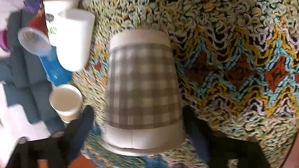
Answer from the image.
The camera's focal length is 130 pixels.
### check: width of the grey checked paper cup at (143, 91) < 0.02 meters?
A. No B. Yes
A

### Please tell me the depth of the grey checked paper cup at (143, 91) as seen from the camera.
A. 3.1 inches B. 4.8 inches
A

